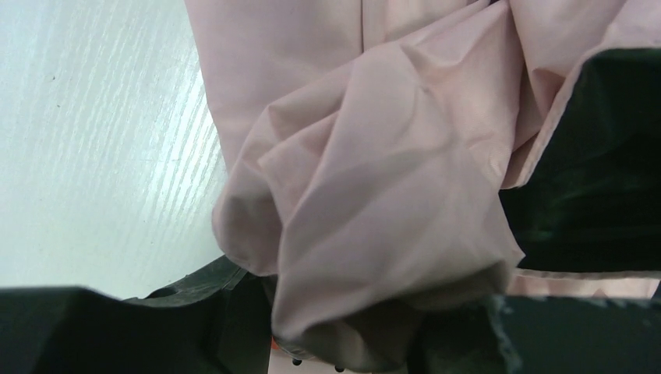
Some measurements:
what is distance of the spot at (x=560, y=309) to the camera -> 32mm.
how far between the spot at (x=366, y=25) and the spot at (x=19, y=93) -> 133mm.
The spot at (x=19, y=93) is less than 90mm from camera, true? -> No.
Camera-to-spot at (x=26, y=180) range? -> 136mm.
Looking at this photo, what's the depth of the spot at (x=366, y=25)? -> 125mm.
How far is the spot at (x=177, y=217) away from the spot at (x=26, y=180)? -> 59mm.
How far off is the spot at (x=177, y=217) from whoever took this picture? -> 150mm.
